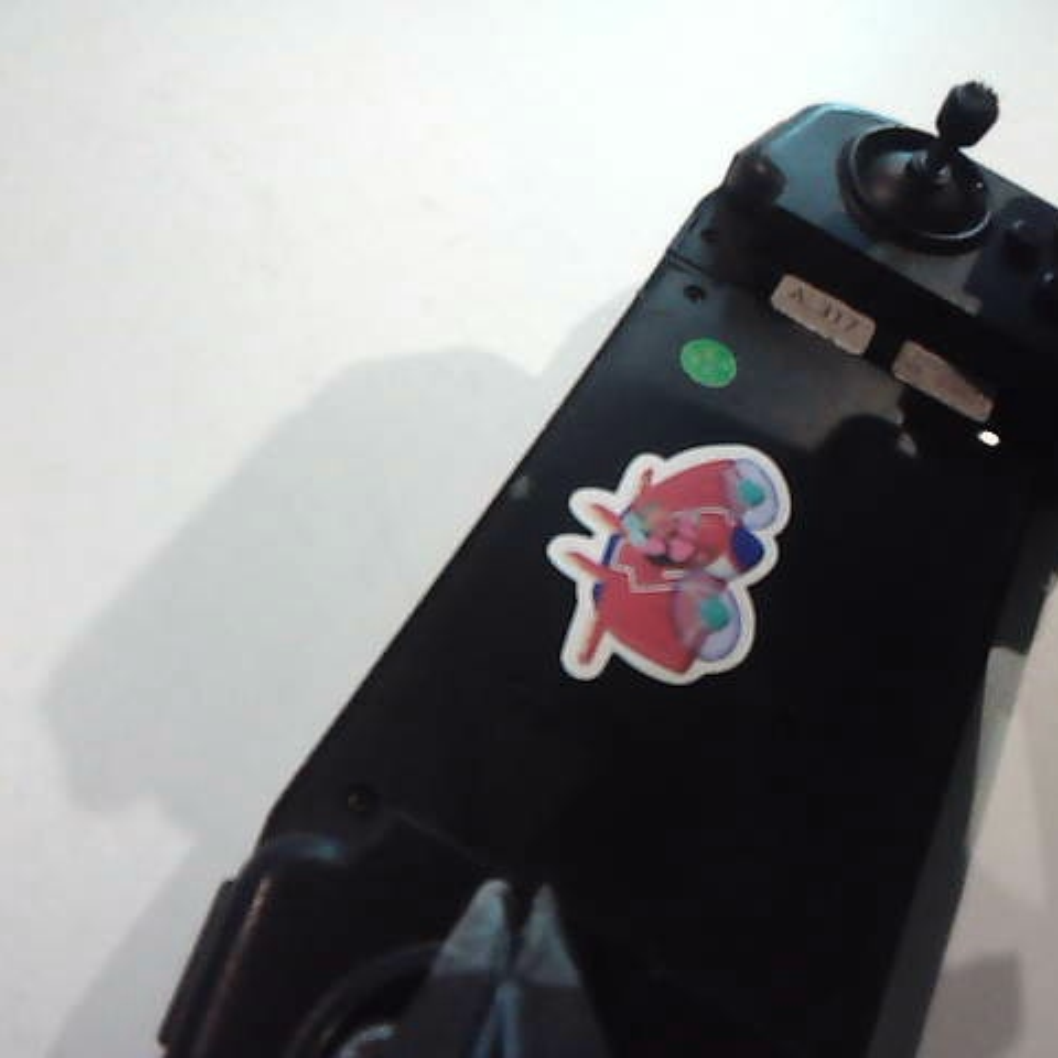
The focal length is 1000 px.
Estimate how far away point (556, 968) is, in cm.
8.4
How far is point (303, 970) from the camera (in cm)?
10.7
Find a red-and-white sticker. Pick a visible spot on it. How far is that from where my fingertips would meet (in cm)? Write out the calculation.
Where the fingertips would meet: at (515, 933), depth ≈ 9.5 cm
Red-and-white sticker: at (671, 556), depth ≈ 15.2 cm
Ahead = object depth - fingertip depth = 15.2 - 9.5 = 5.7 cm
Right of the fingertips ≈ 1.8 cm
Down from the fingertips ≈ -3.4 cm
Distance = sqrt(ahead^2 + right^2 + down^2) = sqrt(5.7^2 + 1.8^2 + (-3.4)^2) = 6.9 cm
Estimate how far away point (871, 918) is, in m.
0.13
